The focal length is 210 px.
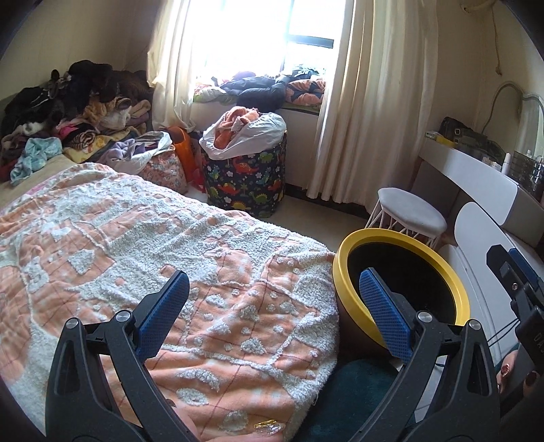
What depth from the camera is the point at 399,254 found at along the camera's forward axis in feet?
1.23

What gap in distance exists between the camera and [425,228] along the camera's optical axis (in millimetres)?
627

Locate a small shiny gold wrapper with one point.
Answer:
[267, 424]

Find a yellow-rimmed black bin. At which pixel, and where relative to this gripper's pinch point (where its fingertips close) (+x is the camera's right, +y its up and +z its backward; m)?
[343,261], offset (0.105, -0.031, -0.156)

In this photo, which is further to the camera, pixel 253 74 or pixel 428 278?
pixel 253 74

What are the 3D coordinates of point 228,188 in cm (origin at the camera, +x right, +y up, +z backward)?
(-25.1, 16.6, -121.3)

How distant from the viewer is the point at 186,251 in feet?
0.96

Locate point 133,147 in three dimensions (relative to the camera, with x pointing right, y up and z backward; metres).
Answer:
(-0.864, 0.432, -1.048)

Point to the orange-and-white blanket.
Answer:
(135, 238)

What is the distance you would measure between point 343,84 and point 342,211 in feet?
2.91

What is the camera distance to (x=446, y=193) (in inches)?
42.95

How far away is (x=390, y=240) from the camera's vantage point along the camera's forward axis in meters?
0.38

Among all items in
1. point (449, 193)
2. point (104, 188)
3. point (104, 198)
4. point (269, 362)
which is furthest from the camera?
point (449, 193)

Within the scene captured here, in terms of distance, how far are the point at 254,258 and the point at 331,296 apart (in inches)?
5.07

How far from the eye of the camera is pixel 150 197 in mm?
383

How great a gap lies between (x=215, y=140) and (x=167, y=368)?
1.13m

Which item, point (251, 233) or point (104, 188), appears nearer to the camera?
point (251, 233)

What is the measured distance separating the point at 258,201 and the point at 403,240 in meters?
0.95

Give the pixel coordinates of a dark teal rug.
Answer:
(353,390)

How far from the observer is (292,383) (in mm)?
165

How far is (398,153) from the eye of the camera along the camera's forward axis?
1.06m
